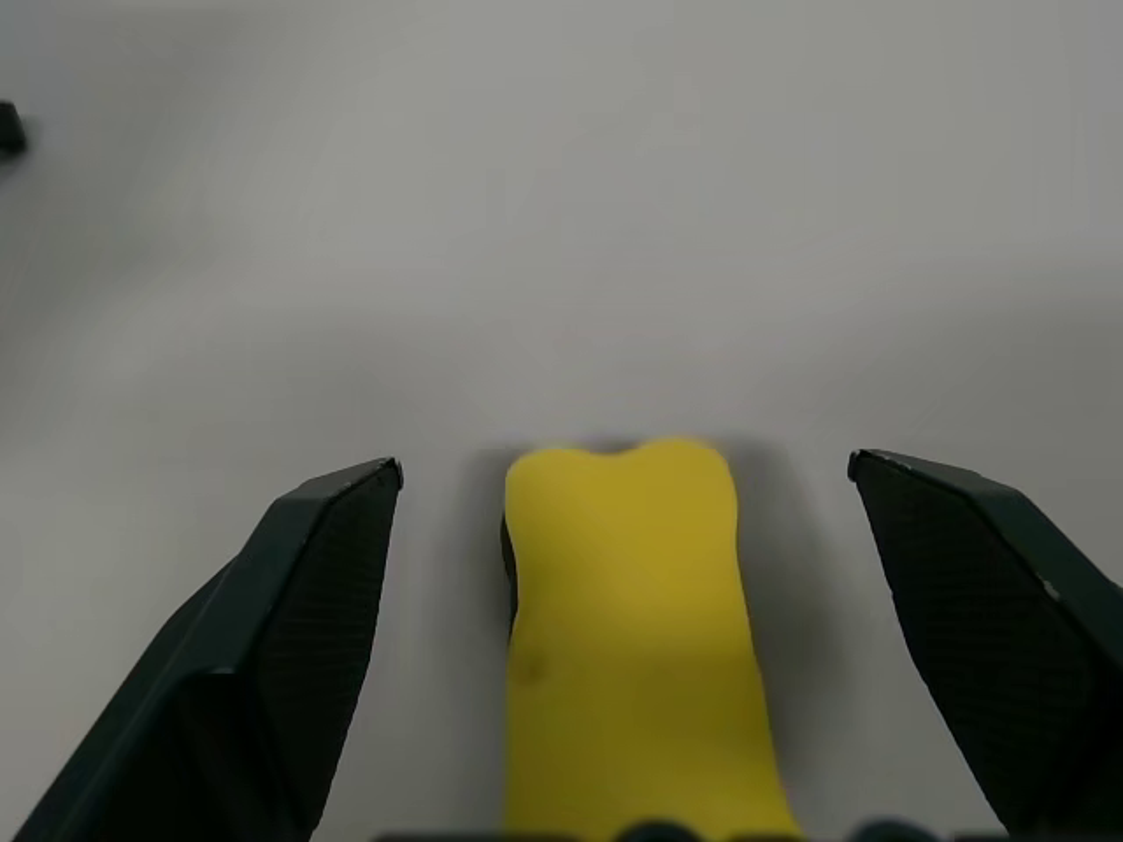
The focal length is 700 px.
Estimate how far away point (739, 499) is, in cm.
12.0
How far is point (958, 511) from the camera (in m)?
0.076
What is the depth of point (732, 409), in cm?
12.8
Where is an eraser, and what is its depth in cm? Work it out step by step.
Position in the image: (641, 634)
Endpoints: (510, 641), (752, 640)
Apparent size = √((752 − 510)² + (641 − 640)²) = 242 px
True size ≈ 3.4 cm
Distance = focal length × true size / apparent size = 700 × 3.4 / 242 = 9.8 cm
